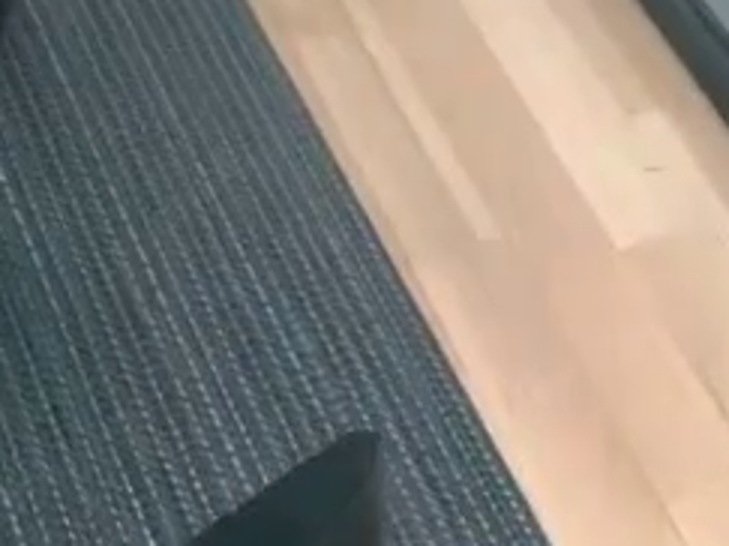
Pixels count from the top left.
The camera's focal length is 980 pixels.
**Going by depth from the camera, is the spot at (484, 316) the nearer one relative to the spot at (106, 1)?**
yes

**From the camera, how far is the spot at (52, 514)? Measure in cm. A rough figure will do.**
roughly 33 cm

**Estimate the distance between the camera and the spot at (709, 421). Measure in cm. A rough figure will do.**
roughly 39 cm

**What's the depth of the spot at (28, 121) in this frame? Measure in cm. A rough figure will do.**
roughly 42 cm

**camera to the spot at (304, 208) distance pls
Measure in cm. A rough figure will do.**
roughly 41 cm

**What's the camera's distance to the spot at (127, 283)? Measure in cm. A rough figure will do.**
roughly 38 cm

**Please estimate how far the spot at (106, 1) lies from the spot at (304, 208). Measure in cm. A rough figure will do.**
roughly 14 cm

